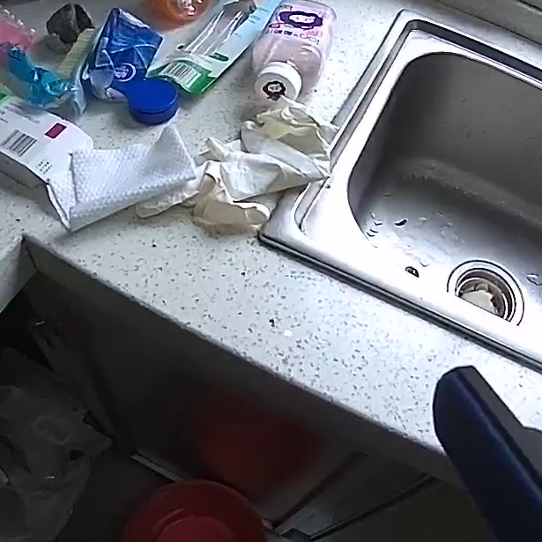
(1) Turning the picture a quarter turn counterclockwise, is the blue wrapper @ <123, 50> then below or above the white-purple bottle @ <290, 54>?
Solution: below
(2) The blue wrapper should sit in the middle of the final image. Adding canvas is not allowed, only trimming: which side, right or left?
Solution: right
